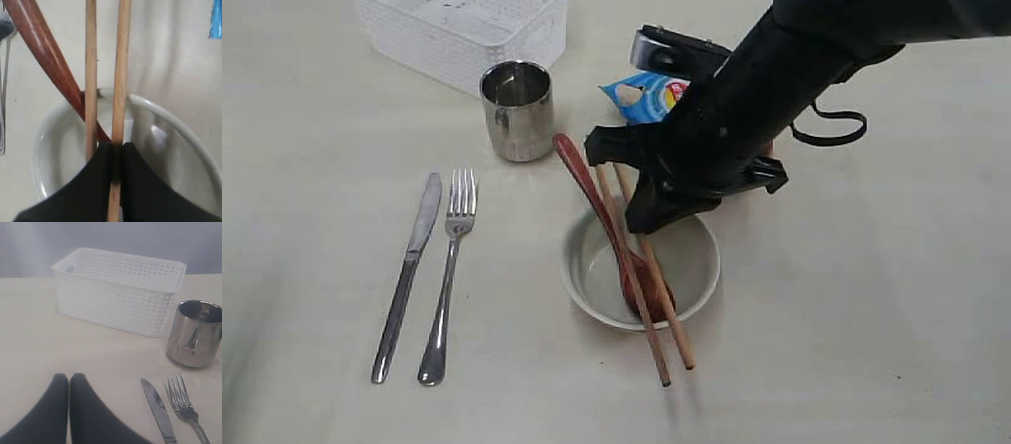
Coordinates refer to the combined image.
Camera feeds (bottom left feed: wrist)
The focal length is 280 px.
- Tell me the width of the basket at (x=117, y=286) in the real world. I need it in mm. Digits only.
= 198
